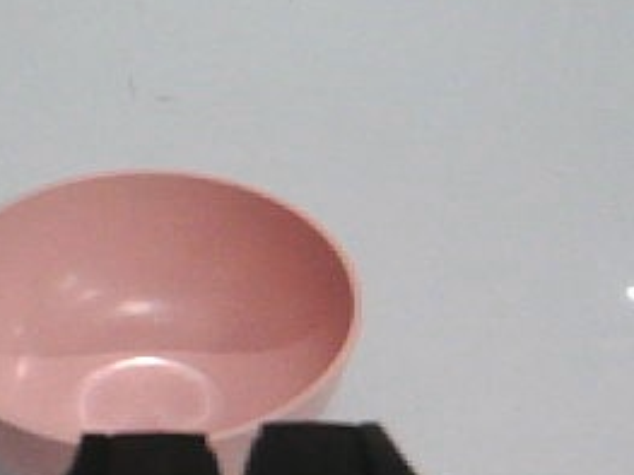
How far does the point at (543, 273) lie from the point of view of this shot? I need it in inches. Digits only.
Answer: 19
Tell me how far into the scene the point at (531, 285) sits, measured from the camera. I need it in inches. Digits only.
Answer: 19
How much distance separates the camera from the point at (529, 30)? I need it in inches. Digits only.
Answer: 26
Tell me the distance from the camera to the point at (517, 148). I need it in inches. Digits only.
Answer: 22
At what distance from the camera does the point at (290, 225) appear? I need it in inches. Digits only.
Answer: 16
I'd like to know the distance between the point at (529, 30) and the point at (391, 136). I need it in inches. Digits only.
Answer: 6
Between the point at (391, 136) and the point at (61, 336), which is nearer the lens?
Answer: point at (61, 336)
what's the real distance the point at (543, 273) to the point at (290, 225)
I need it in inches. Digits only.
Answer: 5
